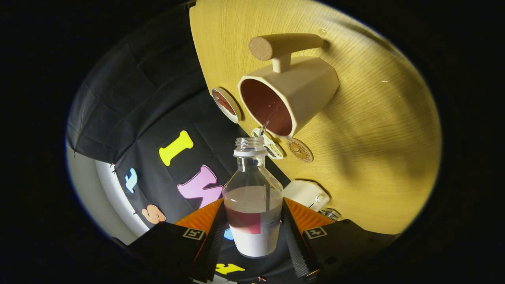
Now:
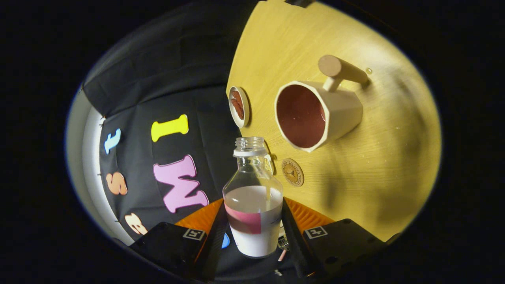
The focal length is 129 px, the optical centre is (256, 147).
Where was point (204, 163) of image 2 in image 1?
[220, 166]
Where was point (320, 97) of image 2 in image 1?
[270, 84]
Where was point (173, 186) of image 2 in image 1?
[201, 198]
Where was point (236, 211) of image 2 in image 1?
moved
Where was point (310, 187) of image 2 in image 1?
[322, 160]
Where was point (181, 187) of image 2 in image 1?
[209, 196]
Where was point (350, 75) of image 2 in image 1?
[296, 46]
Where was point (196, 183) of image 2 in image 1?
[220, 187]
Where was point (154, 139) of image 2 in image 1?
[167, 163]
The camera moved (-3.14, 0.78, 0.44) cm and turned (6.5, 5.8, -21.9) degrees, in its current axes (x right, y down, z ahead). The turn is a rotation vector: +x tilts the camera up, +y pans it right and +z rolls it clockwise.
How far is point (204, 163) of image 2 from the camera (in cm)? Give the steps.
In image 1: (220, 166)
Lens distortion: small
With the camera's turn undone = (220, 166) rotated by (-6.5, -5.8, 21.9) degrees = (197, 164)
Disparity in x = 197 − 204 = -7 px, too small to triangulate
Estimated depth ≈ 69.0 cm
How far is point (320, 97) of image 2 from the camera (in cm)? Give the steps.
In image 1: (270, 84)
Lens distortion: too large to triangulate
Estimated depth ≈ 9.0 cm
